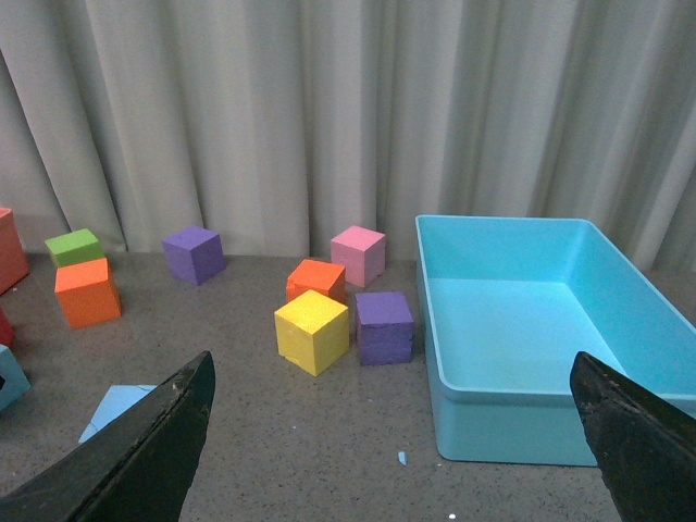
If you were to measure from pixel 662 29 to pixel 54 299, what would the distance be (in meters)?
0.880

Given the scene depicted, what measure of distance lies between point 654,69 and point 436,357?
0.502 meters

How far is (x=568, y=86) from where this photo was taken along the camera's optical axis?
1.974 ft

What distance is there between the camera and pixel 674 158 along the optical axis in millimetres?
618

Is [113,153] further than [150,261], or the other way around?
[150,261]

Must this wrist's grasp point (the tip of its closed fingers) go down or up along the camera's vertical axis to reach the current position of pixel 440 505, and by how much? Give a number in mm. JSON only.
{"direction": "down", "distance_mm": 174}

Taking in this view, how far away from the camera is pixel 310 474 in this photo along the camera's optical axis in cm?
37.7

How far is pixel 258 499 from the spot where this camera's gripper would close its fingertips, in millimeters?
320

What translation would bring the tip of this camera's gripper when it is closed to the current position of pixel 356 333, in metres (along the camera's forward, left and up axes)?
(0.439, -0.001, -0.061)

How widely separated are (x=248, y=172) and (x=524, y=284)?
443 millimetres

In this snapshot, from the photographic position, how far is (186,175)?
650 millimetres

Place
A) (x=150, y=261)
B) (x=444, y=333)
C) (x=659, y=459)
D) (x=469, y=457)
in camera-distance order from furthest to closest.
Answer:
(x=150, y=261) > (x=444, y=333) > (x=469, y=457) > (x=659, y=459)

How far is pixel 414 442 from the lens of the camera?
40.5 centimetres

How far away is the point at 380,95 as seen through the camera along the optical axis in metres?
0.614

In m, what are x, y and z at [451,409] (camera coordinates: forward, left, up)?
(0.346, -0.083, -0.115)

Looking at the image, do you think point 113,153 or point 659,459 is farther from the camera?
point 113,153

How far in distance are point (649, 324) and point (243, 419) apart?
425 millimetres

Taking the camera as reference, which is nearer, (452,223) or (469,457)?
(469,457)

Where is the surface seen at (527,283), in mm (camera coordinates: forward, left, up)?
(641, -266, -25)

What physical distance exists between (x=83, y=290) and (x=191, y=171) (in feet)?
0.765

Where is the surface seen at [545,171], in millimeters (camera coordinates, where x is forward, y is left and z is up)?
(655, -299, 145)

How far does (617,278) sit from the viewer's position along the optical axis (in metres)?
0.507

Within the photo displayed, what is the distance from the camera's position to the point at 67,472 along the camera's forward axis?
6.5 centimetres

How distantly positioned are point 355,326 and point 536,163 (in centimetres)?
36.1

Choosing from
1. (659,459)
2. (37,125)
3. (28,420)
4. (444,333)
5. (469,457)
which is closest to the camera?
(659,459)

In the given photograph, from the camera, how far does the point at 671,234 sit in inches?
27.21

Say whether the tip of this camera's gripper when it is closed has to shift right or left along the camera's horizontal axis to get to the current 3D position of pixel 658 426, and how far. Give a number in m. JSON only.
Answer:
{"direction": "right", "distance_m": 0.045}
